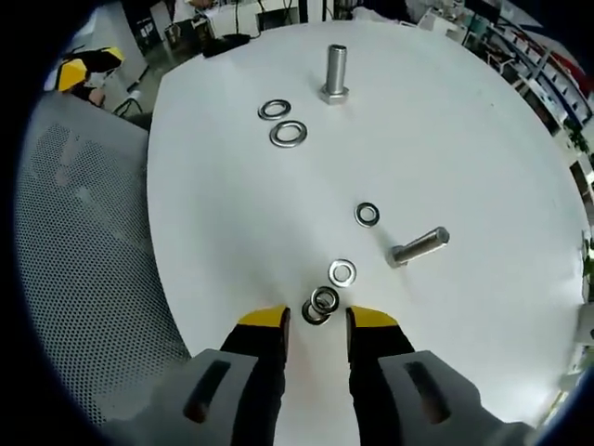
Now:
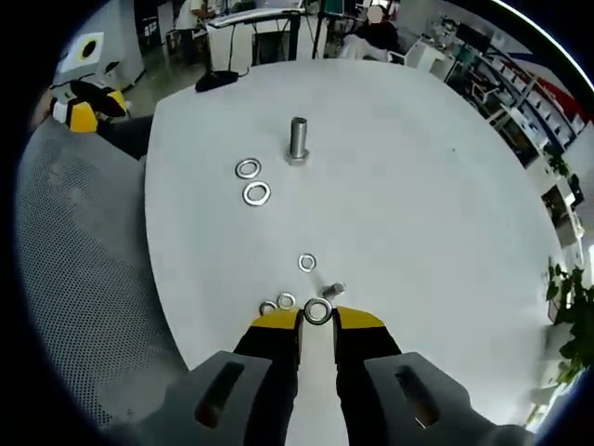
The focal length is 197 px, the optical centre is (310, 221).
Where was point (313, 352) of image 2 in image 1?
hidden
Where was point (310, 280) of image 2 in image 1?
[374, 239]
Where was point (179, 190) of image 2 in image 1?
[188, 145]
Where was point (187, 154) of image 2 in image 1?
[197, 109]
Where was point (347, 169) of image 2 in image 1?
[395, 109]
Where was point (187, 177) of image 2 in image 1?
[197, 129]
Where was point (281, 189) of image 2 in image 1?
[320, 128]
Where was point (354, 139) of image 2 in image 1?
[394, 83]
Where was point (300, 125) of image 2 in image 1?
[339, 51]
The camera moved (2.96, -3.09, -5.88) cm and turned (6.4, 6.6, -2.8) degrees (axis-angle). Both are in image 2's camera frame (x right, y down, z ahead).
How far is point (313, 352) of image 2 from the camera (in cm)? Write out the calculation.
In image 1: hidden, so can't triangulate
Estimated depth ≈ 16.9 cm
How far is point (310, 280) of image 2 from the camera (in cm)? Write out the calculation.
In image 1: (374, 239)
Lens distortion: small
Without the rotation = (374, 239) rotated by (-6.4, -6.6, 2.8) degrees = (349, 263)
Shift in x = 349 - 310 = 39 px
Pixels from centre = 349 - 310 = 39 px
Depth = (focal length · move right - pixels from centre · move ahead) / shift = (197 · 2.96 - 39 · (-5.88)) / 39 = (583.12 - (-229.32)) / 39 = 812.44 / 39 = 20.8 cm
